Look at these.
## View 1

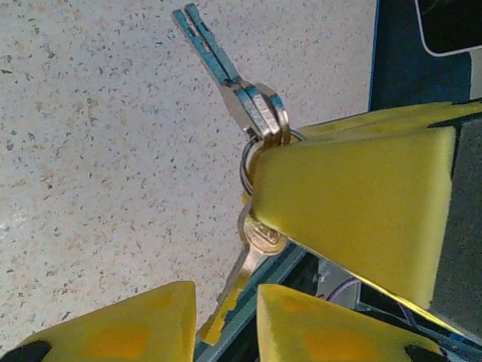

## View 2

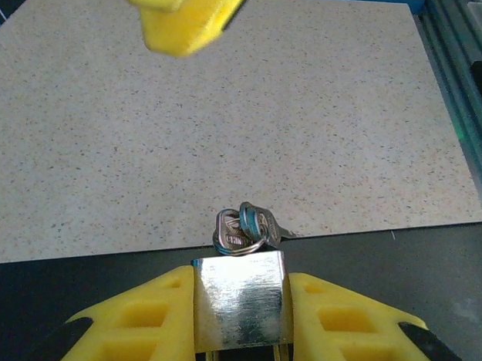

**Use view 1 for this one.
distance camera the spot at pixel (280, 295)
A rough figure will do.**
about 3 inches

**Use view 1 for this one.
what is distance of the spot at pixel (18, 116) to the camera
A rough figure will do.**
about 6 inches

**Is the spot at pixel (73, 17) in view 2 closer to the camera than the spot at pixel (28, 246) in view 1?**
no

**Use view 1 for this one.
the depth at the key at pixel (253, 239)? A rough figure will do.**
about 3 inches

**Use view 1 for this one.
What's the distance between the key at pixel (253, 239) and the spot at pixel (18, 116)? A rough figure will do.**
about 5 inches

